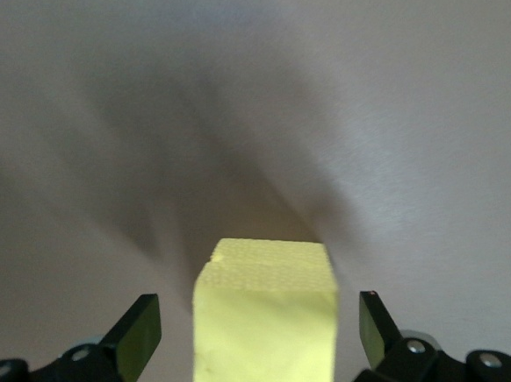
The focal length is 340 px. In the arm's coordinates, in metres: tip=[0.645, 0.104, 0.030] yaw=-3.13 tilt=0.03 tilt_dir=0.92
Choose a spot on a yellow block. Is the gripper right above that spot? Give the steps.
Yellow block: pixel (266, 294)
Where the gripper would land: (260, 296)
Offset right in the image ≈ 0.005 m
Offset up in the image ≈ 0.016 m
Image right, in the arm's axes = (cos(yaw), sin(yaw)) = (cos(-3.13), sin(-3.13)) = (-1.000, -0.012)
Image up, in the arm's axes = (-sin(yaw), cos(yaw)) = (0.012, -1.000)
Move = offset right · image right + offset up · image up = 0.005 · (-1.000, -0.012) + 0.016 · (0.012, -1.000) = (-0.005, -0.016) m
New position = tip + move = (0.645, 0.104) + (-0.005, -0.016) = (0.640, 0.088) m
Length of the move = √((-0.005)² + (-0.016)²) = 0.017 m
Lined up (within 0.02 m)? 0.017 < 0.02, so yes
